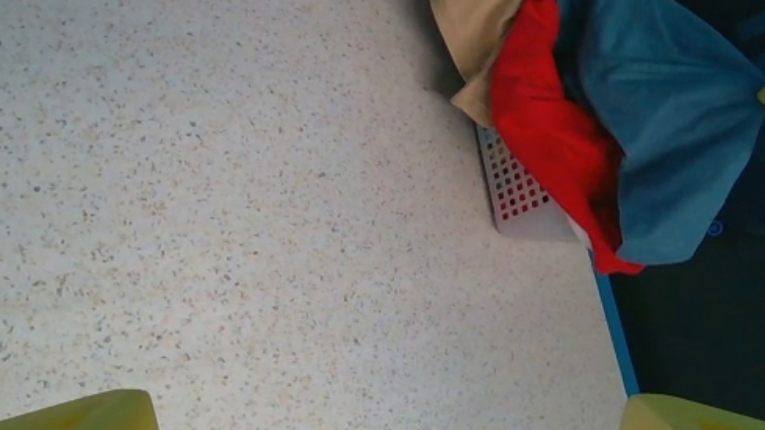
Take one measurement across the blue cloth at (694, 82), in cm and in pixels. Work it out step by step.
True span ≈ 14.2 cm
Edges: (597, 113), (751, 65)
Span in pixels = √((751 - 597)² + (113 - 65)²) = 161 px
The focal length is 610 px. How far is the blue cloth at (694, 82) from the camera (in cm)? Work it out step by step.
Distance = focal length · true span / span in pixels = 610 · 14.2 / 161 = 53.8 cm
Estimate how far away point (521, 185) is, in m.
0.578
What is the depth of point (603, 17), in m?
0.532
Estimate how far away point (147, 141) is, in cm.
38.0
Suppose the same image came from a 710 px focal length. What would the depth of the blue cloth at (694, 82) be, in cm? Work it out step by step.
Distance = focal length · true span / span in pixels = 710 · 14.2 / 161 = 62.6 cm
